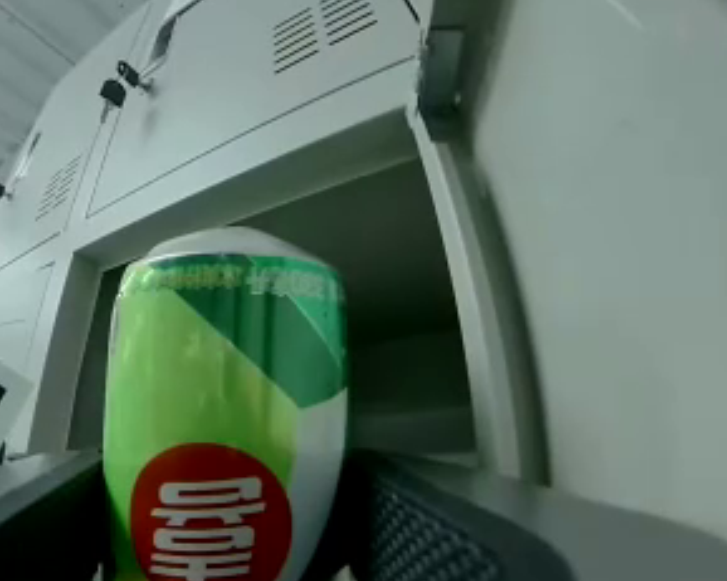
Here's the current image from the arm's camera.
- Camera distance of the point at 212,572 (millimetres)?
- From the viewpoint of this photo, the point at 212,572 is 63 millimetres away.
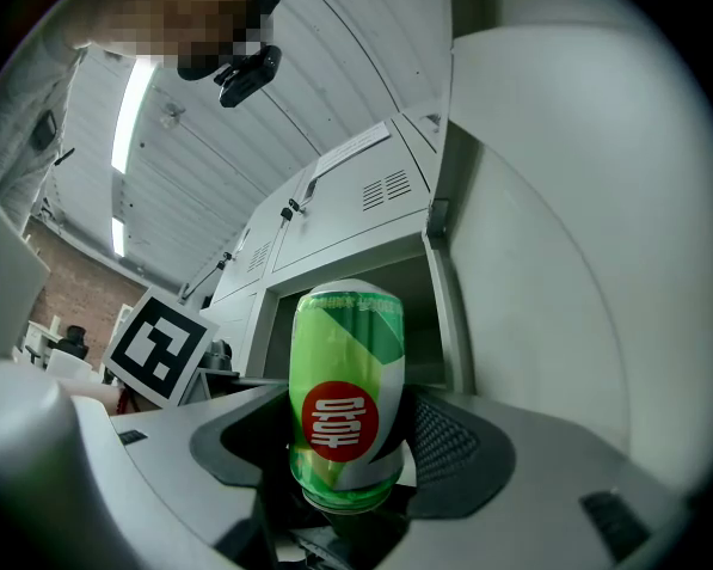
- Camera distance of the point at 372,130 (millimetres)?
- From the viewpoint of this photo, the point at 372,130 is 391 millimetres away.
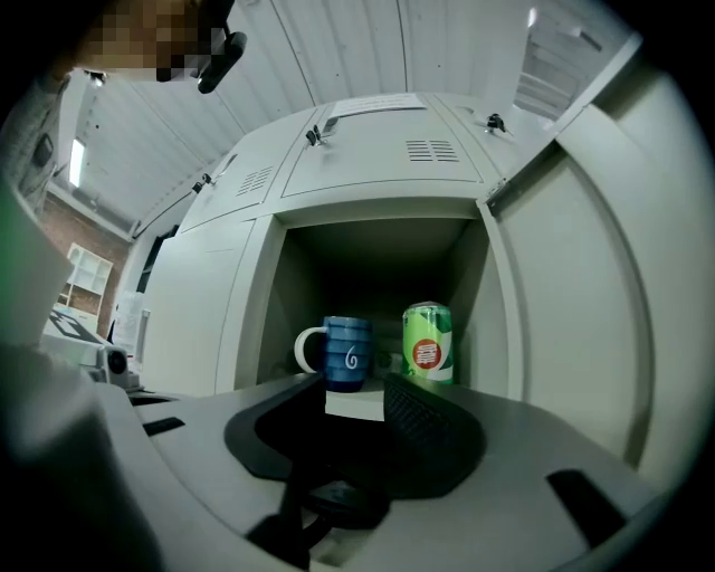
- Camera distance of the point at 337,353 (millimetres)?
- From the viewpoint of this photo, the point at 337,353 is 189 millimetres away.
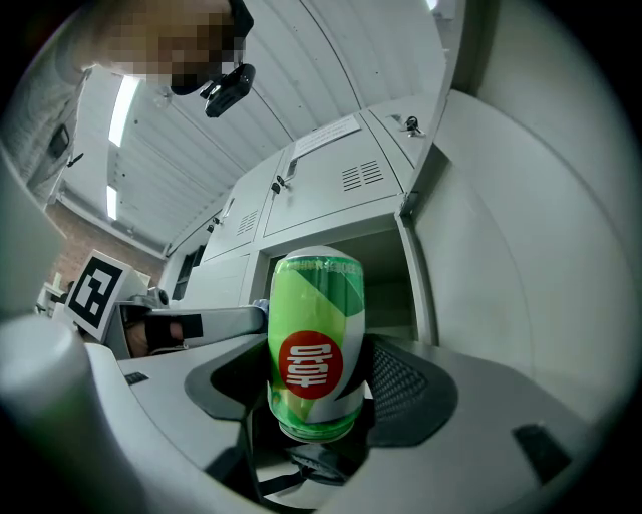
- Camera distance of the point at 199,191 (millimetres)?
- From the viewpoint of this photo, the point at 199,191 is 1841 millimetres away.
